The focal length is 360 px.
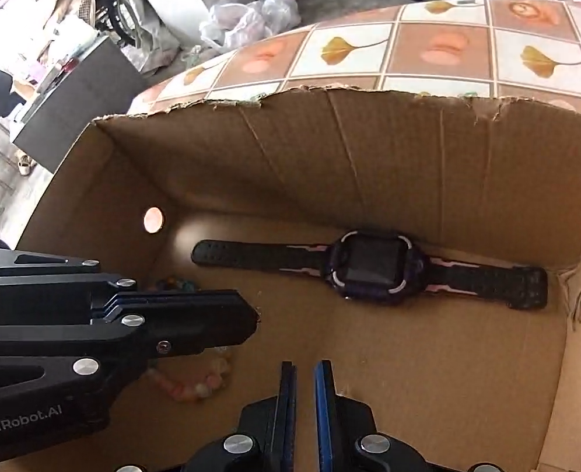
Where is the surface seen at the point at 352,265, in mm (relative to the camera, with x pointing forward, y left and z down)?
(197, -34, 16)

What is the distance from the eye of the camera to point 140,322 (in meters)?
0.10

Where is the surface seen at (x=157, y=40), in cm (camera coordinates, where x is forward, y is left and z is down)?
(152.6, 66.4, -100.0)

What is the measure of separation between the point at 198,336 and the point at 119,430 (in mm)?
169

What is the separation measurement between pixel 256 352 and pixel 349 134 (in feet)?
0.45

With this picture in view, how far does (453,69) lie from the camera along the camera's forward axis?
0.27 meters

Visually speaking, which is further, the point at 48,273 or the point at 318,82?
the point at 318,82

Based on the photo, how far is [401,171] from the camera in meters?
0.16

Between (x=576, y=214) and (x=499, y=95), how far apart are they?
166 mm

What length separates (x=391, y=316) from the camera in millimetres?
189

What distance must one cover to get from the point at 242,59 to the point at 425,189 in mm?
333

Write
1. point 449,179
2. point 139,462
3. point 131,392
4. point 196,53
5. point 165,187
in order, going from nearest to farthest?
point 449,179
point 139,462
point 131,392
point 165,187
point 196,53

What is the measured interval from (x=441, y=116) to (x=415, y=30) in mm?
269

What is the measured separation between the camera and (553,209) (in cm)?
12.7

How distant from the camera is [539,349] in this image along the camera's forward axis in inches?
5.87

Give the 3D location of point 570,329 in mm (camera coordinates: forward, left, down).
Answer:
(142, -148, 44)

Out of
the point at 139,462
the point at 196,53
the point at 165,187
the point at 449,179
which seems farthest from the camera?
the point at 196,53

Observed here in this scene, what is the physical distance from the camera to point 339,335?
0.20 meters

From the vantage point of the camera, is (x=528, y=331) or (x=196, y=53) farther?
(x=196, y=53)

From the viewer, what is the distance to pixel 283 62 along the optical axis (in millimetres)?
362

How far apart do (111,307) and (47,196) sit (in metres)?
0.13

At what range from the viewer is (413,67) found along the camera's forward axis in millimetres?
288

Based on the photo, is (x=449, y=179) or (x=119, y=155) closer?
(x=449, y=179)
